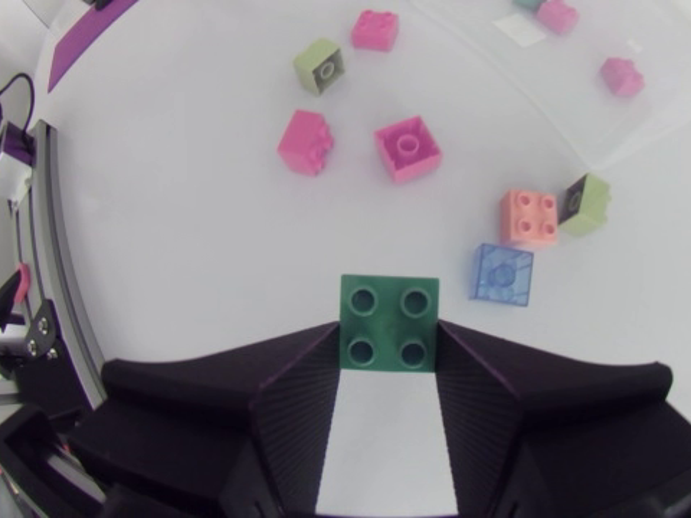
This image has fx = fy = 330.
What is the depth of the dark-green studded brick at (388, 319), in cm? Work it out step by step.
True size ≈ 2.9 cm
Opposite edges: (387, 370), (390, 276)
Apparent size = √((390 − 387)² + (370 − 276)²) = 94 px
Distance from the camera = focal length × true size / apparent size = 330 × 2.9 / 94 = 10.2 cm
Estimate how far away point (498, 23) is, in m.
0.241
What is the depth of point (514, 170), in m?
0.209
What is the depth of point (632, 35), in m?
0.247
